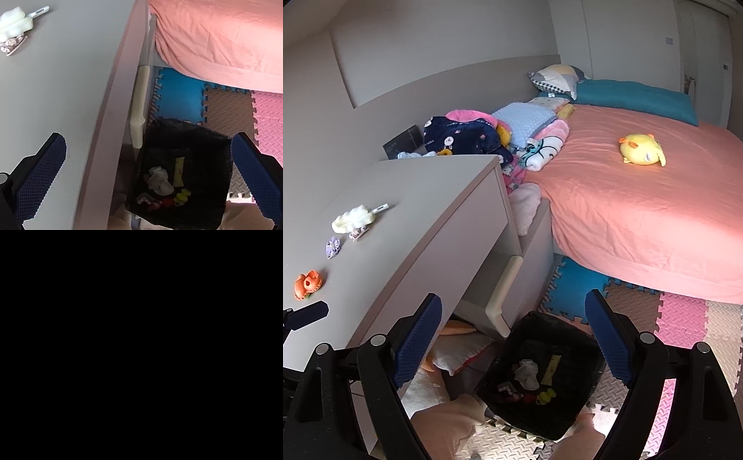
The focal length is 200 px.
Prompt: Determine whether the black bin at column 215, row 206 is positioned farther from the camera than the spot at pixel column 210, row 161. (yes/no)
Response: No

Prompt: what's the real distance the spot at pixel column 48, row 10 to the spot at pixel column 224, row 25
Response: ~697 mm

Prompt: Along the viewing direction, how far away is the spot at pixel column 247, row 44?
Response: ~771 mm

